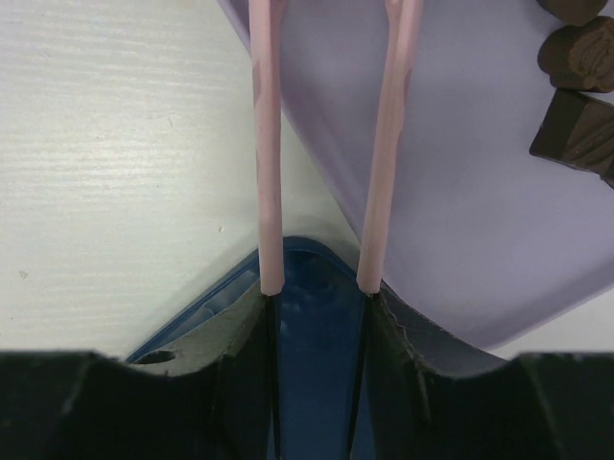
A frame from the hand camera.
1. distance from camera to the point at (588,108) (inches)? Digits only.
5.5
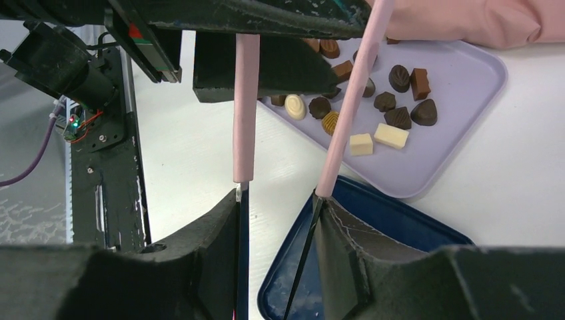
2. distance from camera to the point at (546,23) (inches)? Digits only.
12.6
